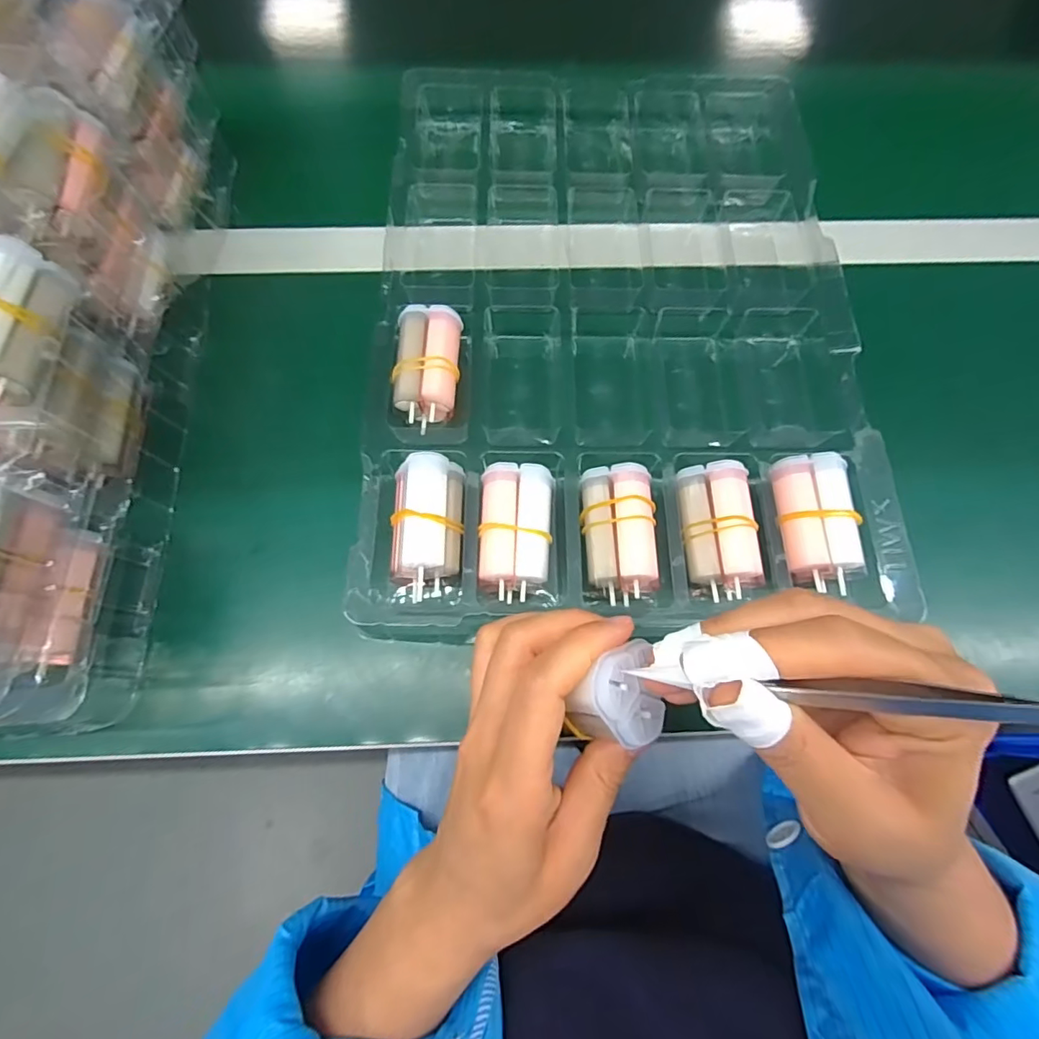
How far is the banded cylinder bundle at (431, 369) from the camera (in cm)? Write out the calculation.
Endpoints: (432, 305), (423, 434)
Physical span ~ 7.5 cm
Span in pixels = sqrt((432 - 423)**2 + (434 - 305)**2) = 129 px
Focal length ~ 520 px
Distance from the camera = focal length * physical span / span in pixels = 520 * 7.5 / 129 = 30.2 cm
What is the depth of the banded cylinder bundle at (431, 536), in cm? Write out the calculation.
Endpoints: (421, 451), (419, 602)
Physical span ~ 7.9 cm
Span in pixels = sqrt((421 - 419)**2 + (602 - 451)**2) = 151 px
Distance from the camera = focal length * physical span / span in pixels = 520 * 7.9 / 151 = 27.2 cm
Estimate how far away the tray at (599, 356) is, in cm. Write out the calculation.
Endpoints: (346, 579), (920, 579)
Physical span ~ 35.8 cm
Span in pixels = 920 - 346 = 574 px
Distance from the camera = focal length * physical span / span in pixels = 520 * 35.8 / 574 = 32.4 cm
